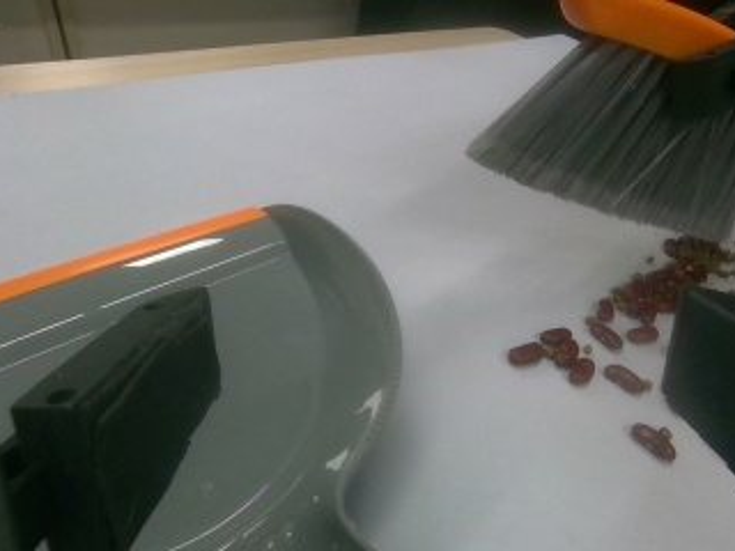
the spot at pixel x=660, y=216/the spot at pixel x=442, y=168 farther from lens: spot at pixel x=442, y=168
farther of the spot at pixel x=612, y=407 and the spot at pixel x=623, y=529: spot at pixel x=612, y=407
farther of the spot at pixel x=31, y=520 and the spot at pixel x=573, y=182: spot at pixel x=573, y=182
